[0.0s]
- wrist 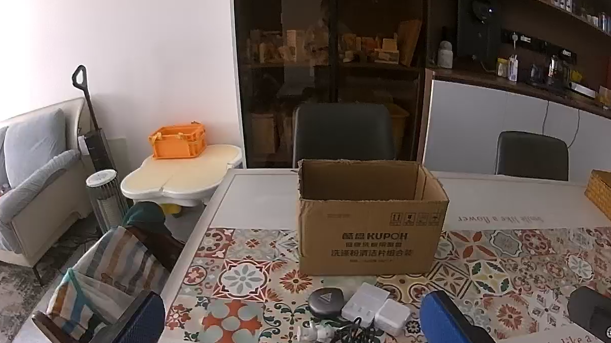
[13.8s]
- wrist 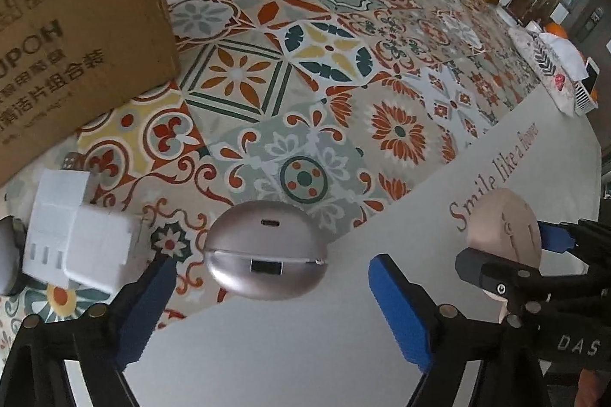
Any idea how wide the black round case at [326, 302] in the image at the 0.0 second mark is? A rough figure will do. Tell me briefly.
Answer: Close to 6 cm.
